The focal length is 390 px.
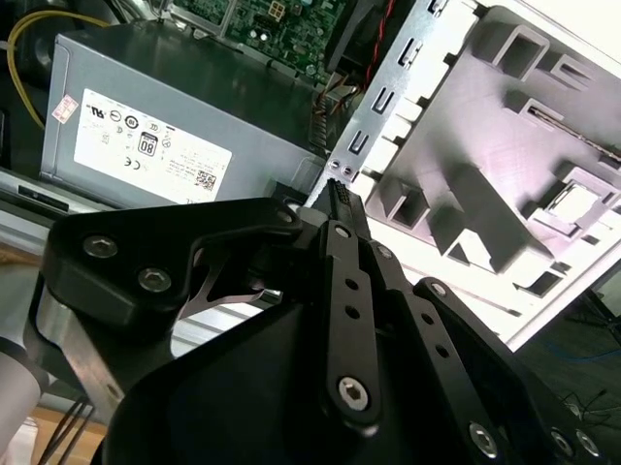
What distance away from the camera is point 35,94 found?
31.7 cm

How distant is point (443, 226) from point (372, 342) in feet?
1.08

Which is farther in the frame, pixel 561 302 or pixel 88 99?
pixel 561 302

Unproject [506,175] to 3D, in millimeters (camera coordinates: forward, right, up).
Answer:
(366, 189, 52)

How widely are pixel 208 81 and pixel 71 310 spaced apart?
17.3 cm

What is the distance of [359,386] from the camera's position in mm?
67

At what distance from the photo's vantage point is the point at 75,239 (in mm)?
75

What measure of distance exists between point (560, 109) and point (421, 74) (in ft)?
0.41

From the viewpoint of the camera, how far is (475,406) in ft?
0.24

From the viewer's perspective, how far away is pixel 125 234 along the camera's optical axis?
0.271 ft

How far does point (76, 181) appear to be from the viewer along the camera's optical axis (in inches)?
8.40

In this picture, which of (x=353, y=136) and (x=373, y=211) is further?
(x=373, y=211)

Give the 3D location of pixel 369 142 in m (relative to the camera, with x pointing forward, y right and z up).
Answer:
(0.183, 0.028, 0.041)

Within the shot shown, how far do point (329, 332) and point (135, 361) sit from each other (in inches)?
1.46

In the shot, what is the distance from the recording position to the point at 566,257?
42.1 centimetres

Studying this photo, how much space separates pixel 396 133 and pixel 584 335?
70.27 inches

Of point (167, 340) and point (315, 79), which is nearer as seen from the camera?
point (167, 340)

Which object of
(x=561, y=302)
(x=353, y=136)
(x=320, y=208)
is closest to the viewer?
(x=320, y=208)

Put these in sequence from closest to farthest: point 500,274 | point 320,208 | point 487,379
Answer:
point 487,379
point 320,208
point 500,274

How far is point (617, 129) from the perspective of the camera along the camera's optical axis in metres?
0.34

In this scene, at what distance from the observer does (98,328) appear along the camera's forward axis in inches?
2.90

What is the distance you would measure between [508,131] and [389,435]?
34.4 cm

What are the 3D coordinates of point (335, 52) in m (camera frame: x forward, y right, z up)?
(0.174, 0.012, 0.080)
